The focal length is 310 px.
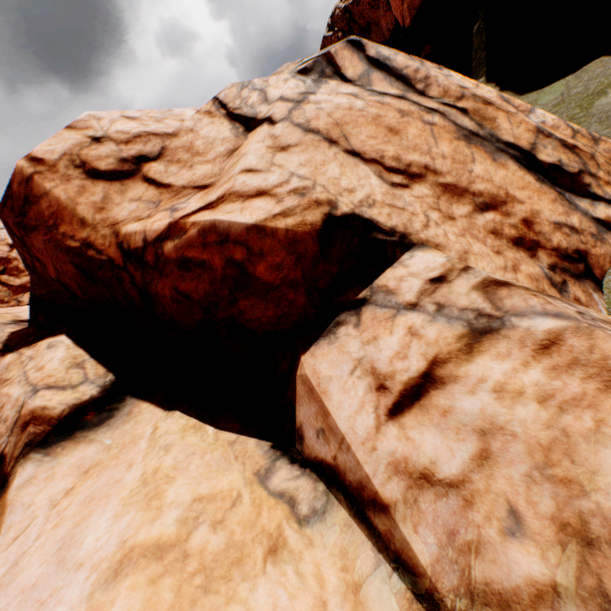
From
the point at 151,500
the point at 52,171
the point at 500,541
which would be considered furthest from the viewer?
the point at 52,171

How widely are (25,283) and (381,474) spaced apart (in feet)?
158

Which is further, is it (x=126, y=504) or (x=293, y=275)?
(x=293, y=275)

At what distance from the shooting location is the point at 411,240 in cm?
453

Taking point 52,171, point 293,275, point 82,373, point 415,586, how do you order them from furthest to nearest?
point 52,171, point 82,373, point 293,275, point 415,586

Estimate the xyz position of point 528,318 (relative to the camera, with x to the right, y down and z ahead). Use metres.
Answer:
(2.21, 0.13, 3.02)

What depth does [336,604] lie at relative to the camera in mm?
2379

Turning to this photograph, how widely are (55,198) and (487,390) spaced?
696 cm

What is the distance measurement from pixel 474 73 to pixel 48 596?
26661 mm

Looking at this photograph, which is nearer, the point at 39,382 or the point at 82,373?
the point at 39,382

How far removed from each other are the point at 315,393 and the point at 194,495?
5.40ft

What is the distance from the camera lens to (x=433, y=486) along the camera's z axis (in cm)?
261

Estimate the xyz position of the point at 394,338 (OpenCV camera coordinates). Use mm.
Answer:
(1043, 385, 3568)

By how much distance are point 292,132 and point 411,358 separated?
14.4 feet

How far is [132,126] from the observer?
616cm

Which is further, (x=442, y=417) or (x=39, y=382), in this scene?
(x=39, y=382)

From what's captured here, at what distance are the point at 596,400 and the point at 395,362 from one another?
1.63 metres

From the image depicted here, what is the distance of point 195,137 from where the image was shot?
20.0 ft

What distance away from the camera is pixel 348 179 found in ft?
16.0

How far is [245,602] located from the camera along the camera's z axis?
7.62 ft

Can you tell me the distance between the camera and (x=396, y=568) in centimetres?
265

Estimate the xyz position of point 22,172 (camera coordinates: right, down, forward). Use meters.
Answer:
(-4.86, -2.29, 5.25)

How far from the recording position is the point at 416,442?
2857mm
